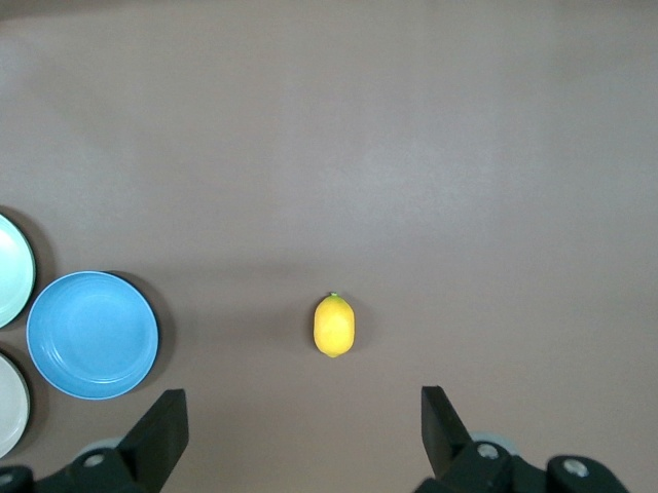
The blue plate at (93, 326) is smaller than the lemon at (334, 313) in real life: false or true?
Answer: false
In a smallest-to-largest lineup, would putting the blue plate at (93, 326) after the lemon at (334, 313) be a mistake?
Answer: no
